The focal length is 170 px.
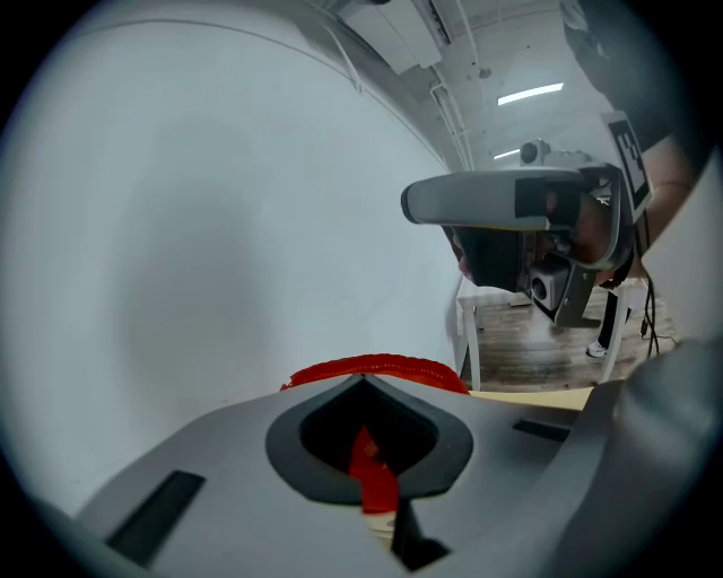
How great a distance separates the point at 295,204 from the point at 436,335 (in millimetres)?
860

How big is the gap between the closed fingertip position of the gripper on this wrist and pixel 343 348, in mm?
288

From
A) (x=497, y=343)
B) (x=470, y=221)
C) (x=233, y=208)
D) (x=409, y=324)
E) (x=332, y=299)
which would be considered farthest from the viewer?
(x=497, y=343)

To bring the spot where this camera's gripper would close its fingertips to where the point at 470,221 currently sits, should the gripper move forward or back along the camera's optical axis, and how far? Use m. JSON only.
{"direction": "back", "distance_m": 0.038}

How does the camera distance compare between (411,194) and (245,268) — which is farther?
(245,268)

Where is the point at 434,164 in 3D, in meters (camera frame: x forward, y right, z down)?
(1.568, 0.846, -1.403)

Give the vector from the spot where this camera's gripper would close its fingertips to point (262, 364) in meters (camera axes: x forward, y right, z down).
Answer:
(0.139, -0.168, 0.072)

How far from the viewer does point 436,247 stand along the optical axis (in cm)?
103.1

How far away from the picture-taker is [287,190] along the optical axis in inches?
12.53

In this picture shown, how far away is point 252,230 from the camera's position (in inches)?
10.29

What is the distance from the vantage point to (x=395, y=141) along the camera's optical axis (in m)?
0.855

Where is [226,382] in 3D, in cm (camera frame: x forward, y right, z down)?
(20.1, -20.1, 14.2)

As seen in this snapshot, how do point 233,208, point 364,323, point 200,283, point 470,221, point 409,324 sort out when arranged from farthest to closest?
point 409,324, point 364,323, point 233,208, point 200,283, point 470,221

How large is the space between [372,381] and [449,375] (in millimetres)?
130

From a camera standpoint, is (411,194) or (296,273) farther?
(296,273)

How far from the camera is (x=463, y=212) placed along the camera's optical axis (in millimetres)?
72

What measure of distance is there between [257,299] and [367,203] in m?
0.451

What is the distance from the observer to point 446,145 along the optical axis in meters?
2.584

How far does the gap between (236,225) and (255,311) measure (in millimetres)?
149

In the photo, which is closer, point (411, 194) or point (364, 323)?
point (411, 194)

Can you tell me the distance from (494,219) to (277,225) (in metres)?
0.333

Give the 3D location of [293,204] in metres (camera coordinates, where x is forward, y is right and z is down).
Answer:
(0.327, -0.139, -0.179)

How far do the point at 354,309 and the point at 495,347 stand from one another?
165.9 centimetres

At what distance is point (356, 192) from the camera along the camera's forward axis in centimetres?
49.2

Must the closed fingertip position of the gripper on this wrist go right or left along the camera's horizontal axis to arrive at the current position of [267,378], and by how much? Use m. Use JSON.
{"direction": "left", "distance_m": 0.163}

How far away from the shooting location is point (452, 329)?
3.555 ft

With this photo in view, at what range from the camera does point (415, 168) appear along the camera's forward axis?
1.008m
